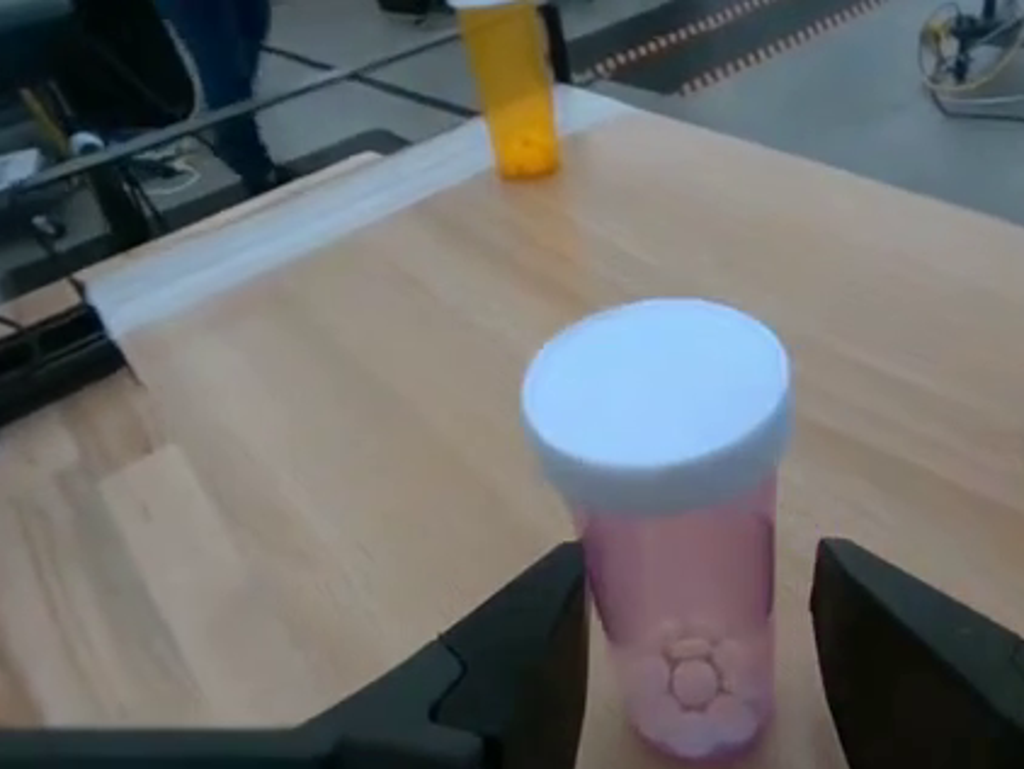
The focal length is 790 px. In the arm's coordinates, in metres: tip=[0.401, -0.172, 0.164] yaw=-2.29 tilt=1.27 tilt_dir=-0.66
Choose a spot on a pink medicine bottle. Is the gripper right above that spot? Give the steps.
Pink medicine bottle: at (666, 564)
Where the gripper would land: (708, 573)
Error right in the picture: about -0.004 m
Error up in the picture: about -0.015 m
Picture right, in the arm's axes = (cos(yaw), sin(yaw)) = (cos(-2.29), sin(-2.29)) = (-0.659, -0.752)
Picture up, in the arm's axes = (-sin(yaw), cos(yaw)) = (0.752, -0.659)
Move = error right * picture right + error up * picture up = -0.004 * (-0.659, -0.752) + (-0.015) * (0.752, -0.659) = (-0.009, 0.013) m
New position = tip + move = (0.401, -0.172) + (-0.009, 0.013) = (0.392, -0.159) m
Distance to move = sqrt((-0.009)^2 + 0.013^2) = 0.016 m
Lined up (within 0.02 m)? 0.016 < 0.02, so yes
